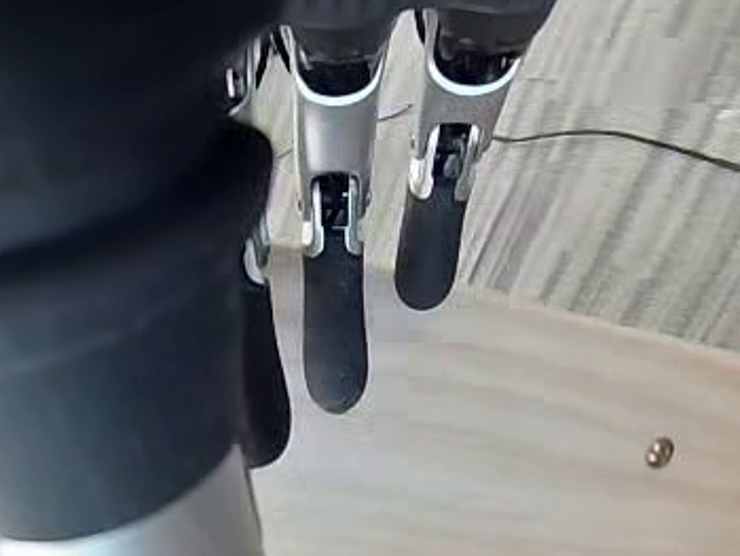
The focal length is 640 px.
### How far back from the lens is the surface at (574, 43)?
1199 mm

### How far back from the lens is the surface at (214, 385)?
61 mm

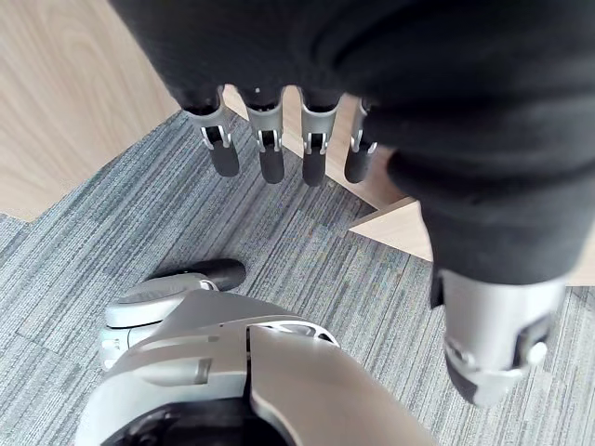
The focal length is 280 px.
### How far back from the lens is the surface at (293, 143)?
655 mm

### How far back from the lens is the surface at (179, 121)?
610 mm

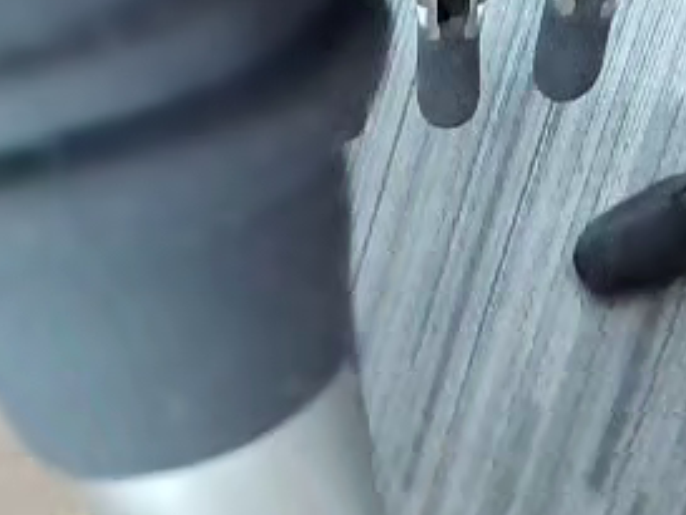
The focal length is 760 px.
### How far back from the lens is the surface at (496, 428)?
609 mm

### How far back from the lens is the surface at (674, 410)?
565 mm

